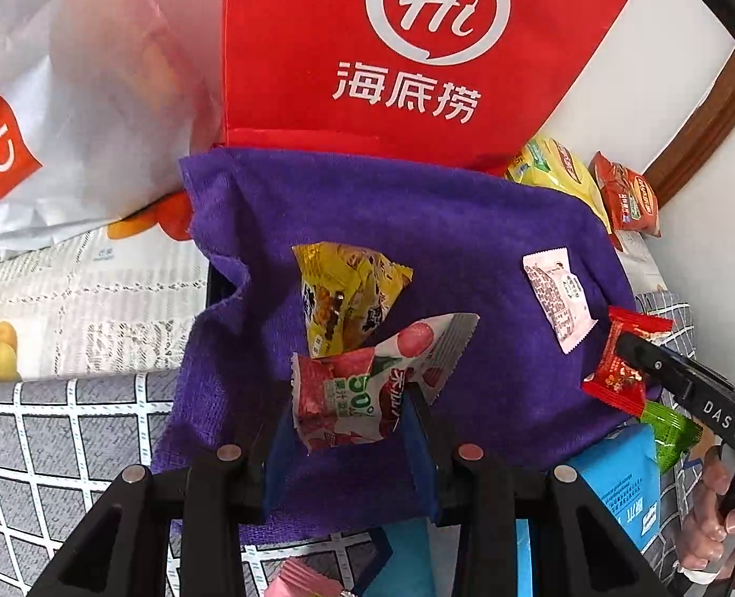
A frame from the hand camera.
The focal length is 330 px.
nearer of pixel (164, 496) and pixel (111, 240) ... pixel (164, 496)
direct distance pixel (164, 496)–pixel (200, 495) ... 15 millimetres
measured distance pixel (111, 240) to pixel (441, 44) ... 243 millimetres
